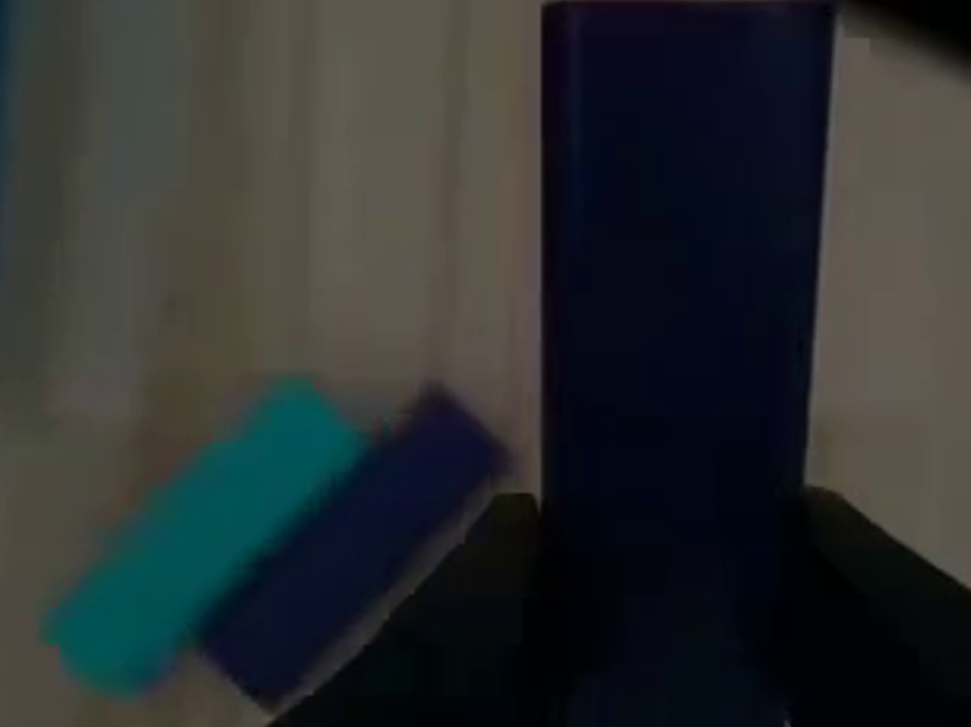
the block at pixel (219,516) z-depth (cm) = 22.1
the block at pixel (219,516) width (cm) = 2.6
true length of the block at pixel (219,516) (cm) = 7.8
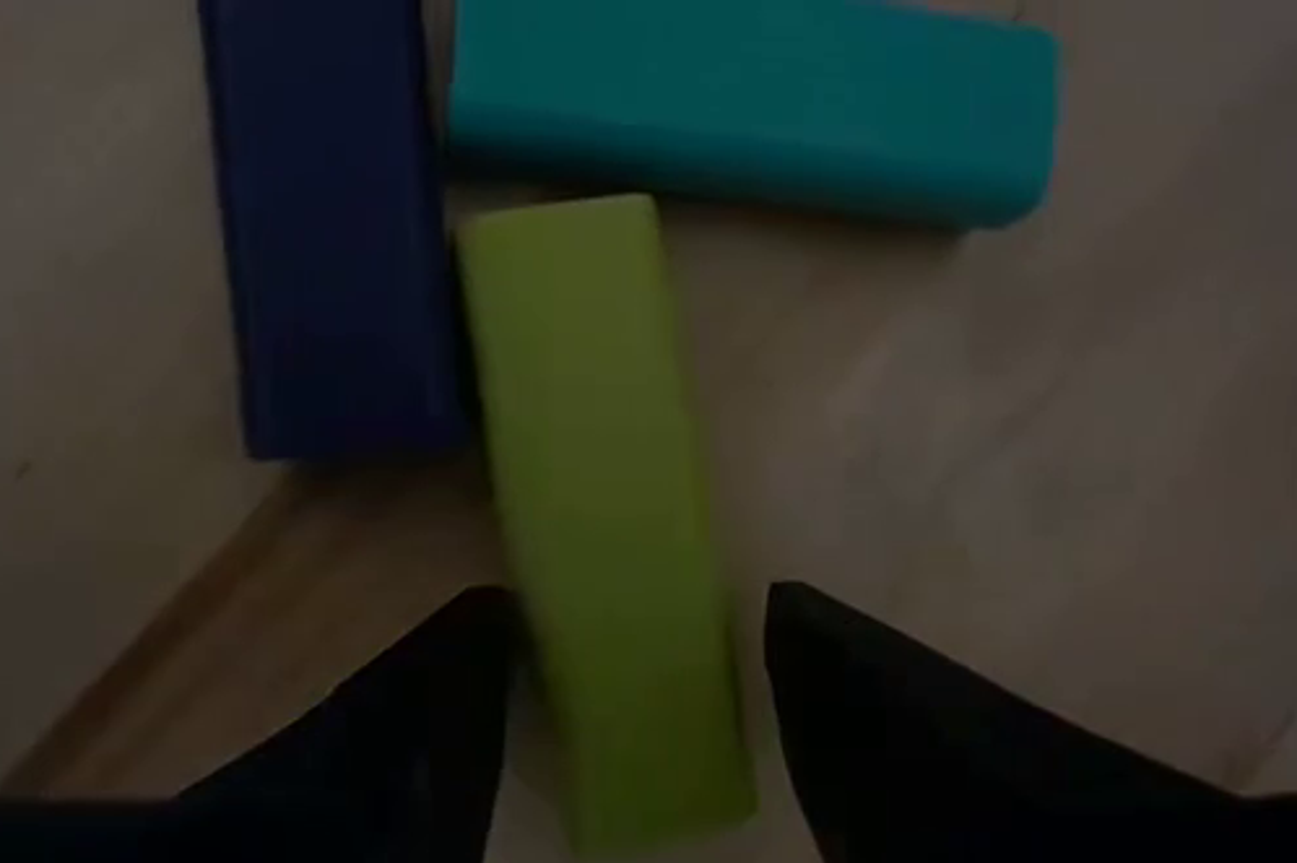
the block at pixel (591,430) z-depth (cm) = 9.7
